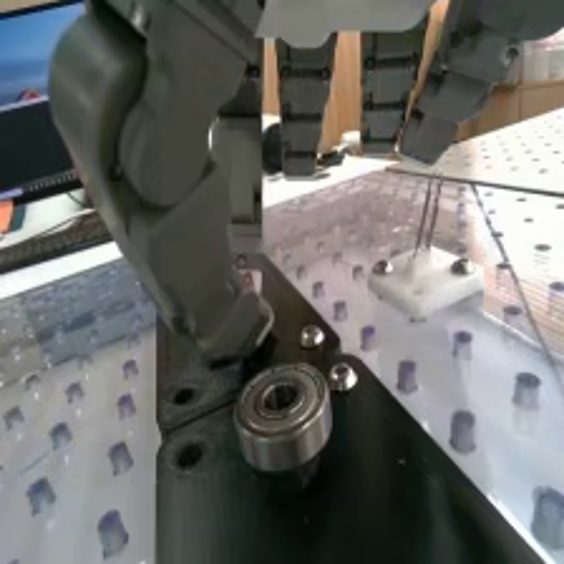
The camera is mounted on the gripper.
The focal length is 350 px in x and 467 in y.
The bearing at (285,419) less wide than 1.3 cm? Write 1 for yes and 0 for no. 0
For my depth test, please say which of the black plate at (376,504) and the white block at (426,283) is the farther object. white block
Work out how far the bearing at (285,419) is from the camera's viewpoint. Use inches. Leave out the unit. 3.1
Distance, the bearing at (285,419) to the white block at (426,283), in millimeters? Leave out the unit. 99
